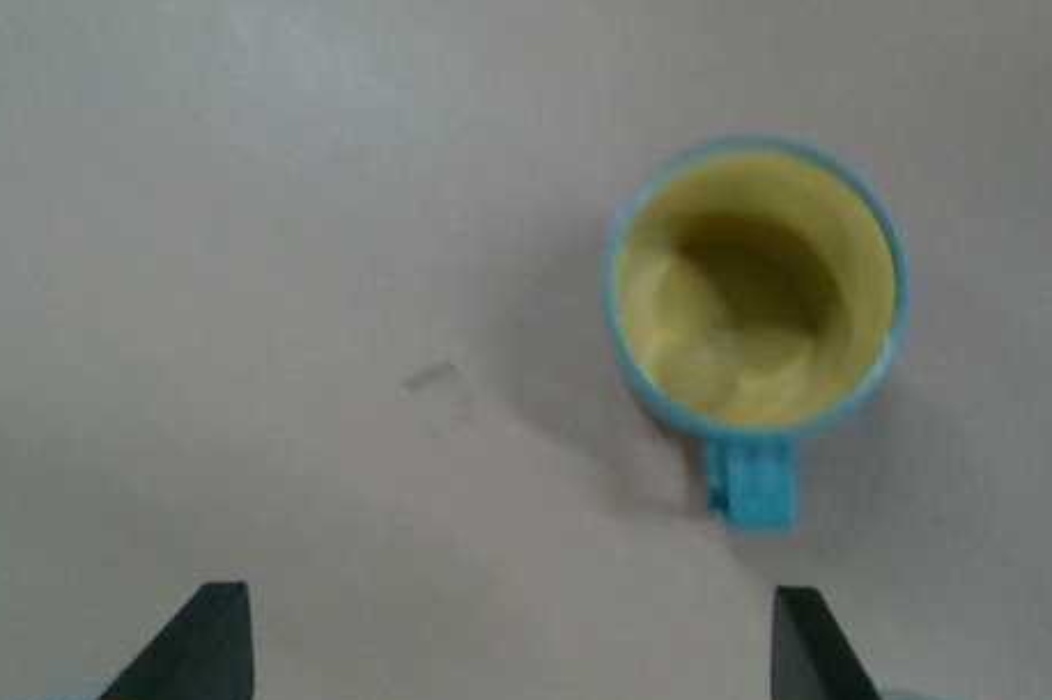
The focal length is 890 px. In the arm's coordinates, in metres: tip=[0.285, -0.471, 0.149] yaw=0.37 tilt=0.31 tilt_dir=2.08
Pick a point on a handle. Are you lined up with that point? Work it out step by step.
Handle: at (747, 473)
Going straight down, the gripper lands at: (562, 571)
Error right in the picture ≈ 0.061 m
Error up in the picture ≈ 0.032 m
Picture right, in the arm's axes = (cos(yaw), sin(yaw)) = (cos(0.37), sin(0.37)) = (0.932, 0.362)
Picture up, in the arm's axes = (-sin(yaw), cos(yaw)) = (-0.362, 0.932)
Move = error right × picture right + error up × picture up = 0.061 × (0.932, 0.362) + 0.032 × (-0.362, 0.932) = (0.045, 0.052) m
Target = tip + move = (0.285, -0.471) + (0.045, 0.052) = (0.330, -0.419) m
Length of the move = √(0.045² + 0.052²) = 0.069 m
Lined up (within 0.02 m)? 0.069 ≥ 0.02, so no
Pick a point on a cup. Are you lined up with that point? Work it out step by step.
Cup: at (752, 278)
Going straight down, the gripper lands at: (562, 571)
Error right in the picture ≈ 0.073 m
Error up in the picture ≈ 0.106 m
Picture right, in the arm's axes = (cos(yaw), sin(yaw)) = (cos(0.37), sin(0.37)) = (0.932, 0.362)
Picture up, in the arm's axes = (-sin(yaw), cos(yaw)) = (-0.362, 0.932)
Move = error right × picture right + error up × picture up = 0.073 × (0.932, 0.362) + 0.106 × (-0.362, 0.932) = (0.030, 0.125) m
Target = tip + move = (0.285, -0.471) + (0.030, 0.125) = (0.315, -0.346) m
Length of the move = √(0.030² + 0.125²) = 0.129 m
Lined up (within 0.02 m)? 0.129 ≥ 0.02, so no
